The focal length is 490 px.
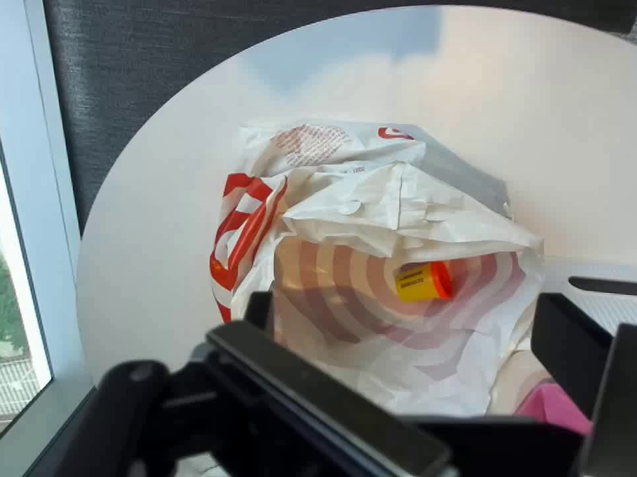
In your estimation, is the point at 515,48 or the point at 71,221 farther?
the point at 71,221

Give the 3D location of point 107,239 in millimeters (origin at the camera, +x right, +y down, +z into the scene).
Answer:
(-293, 1, 674)

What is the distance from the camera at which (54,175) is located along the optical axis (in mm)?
1611

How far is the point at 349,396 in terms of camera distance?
9.0 cm

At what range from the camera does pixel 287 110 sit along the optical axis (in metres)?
0.56

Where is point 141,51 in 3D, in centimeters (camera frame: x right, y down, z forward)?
(-50.3, -53.2, 138.0)

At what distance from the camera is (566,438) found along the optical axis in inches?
3.57

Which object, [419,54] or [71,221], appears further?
[71,221]

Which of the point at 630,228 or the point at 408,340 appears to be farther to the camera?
the point at 408,340

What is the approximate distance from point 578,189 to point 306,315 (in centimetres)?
36.5

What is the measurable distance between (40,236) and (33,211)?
4.00 inches

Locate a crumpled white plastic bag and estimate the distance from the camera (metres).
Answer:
[346, 225], 0.489 metres

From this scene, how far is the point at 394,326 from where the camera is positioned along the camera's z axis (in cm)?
66.3

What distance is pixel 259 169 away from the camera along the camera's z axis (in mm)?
555

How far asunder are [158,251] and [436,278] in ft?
1.22

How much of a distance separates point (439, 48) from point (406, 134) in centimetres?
9.4

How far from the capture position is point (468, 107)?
525 millimetres

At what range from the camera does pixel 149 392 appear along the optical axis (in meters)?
0.10

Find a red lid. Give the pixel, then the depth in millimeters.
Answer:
(443,280), 576 millimeters
